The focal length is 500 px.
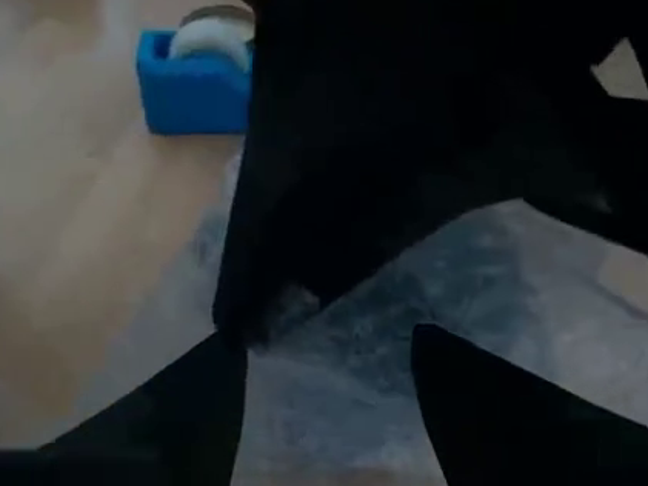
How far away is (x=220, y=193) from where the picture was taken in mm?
307

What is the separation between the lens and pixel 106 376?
0.227 meters

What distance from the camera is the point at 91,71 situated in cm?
37.1

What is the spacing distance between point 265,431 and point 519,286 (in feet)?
0.532

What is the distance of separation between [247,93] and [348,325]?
0.537 feet

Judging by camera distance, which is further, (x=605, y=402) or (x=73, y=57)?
(x=73, y=57)

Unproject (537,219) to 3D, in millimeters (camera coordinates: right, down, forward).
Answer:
(132, -15, 322)

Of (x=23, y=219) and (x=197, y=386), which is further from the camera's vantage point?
(x=23, y=219)

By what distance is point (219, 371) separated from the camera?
0.080 m

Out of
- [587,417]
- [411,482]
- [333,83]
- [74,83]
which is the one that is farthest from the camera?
[74,83]

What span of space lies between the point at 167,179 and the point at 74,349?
12.3cm

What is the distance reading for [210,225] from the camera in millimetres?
290

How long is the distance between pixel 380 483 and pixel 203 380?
0.548 ft

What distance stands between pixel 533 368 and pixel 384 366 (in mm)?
76

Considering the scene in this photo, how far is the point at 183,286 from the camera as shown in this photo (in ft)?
0.862

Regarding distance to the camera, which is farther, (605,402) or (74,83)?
(74,83)

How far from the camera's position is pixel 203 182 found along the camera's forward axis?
1.021 ft

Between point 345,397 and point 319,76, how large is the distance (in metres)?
0.176

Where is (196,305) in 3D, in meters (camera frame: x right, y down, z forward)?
(-0.067, 0.033, 0.257)

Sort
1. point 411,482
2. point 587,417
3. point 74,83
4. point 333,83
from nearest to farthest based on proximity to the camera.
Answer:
point 587,417, point 333,83, point 411,482, point 74,83

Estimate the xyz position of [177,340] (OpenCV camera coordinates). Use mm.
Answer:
(-73, 49, 243)

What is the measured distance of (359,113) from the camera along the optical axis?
0.313 feet

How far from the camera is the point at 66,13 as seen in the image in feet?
1.373
